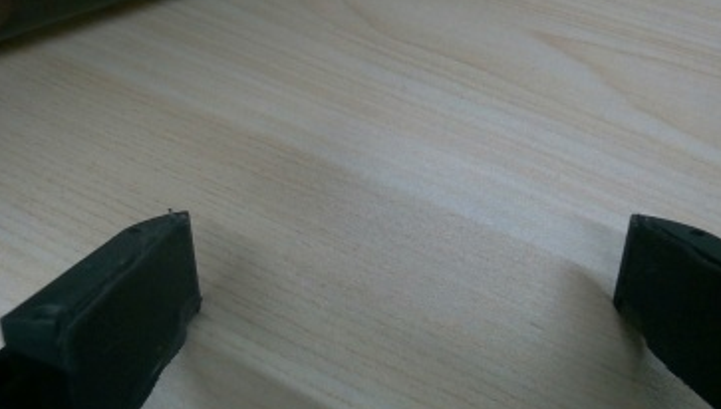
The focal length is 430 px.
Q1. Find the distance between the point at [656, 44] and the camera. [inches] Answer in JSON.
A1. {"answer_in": 5.2}

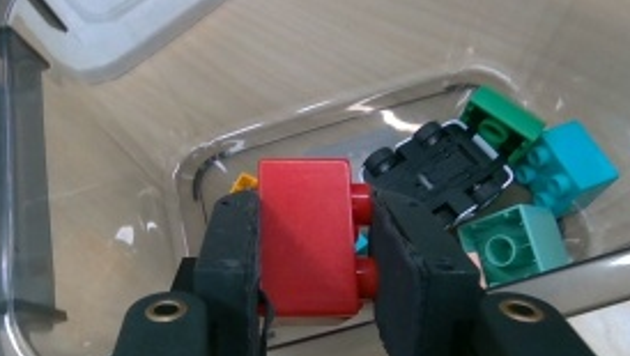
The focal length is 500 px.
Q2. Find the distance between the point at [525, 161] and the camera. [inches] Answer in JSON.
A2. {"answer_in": 9.7}

